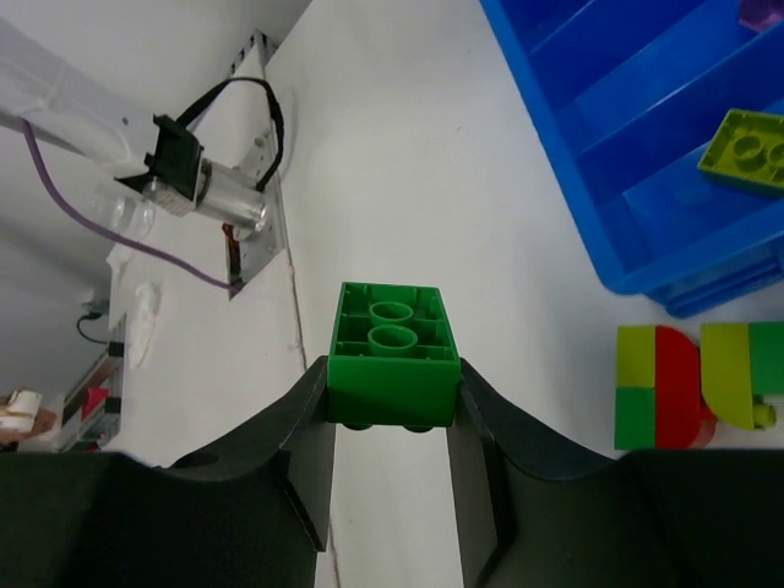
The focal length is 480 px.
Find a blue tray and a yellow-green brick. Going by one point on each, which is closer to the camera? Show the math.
Blue tray: at (630, 85), depth ~ 30.3 cm
Yellow-green brick: at (635, 364), depth ~ 24.2 cm
Depths: 24.2 < 30.3
Closer: yellow-green brick
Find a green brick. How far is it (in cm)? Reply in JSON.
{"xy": [635, 403], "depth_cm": 23.8}
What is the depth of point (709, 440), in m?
0.234
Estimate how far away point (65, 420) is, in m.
0.982
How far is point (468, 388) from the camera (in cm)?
11.4
